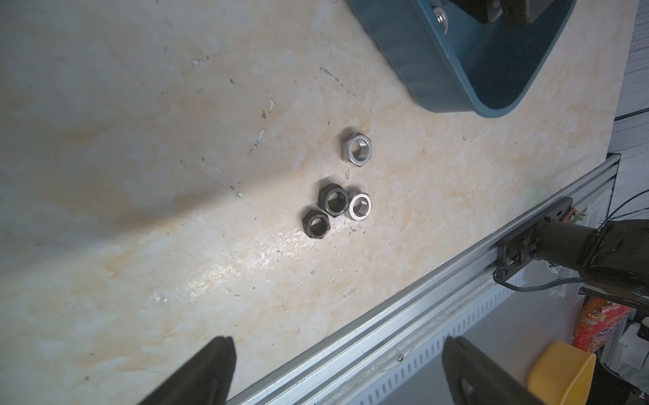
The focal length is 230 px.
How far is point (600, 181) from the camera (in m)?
0.46
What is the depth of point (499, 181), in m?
0.31
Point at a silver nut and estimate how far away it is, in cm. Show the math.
Pixel: (356, 146)
Edges: (342, 142), (371, 155)
Size in the image = sqrt((371 - 342)**2 + (155 - 142)**2) = 32 px
Physical size ~ 2.8 cm
Distance = focal length * physical size / size in the image = 230 * 2.8 / 32 = 20.1 cm
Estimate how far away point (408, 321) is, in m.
0.29
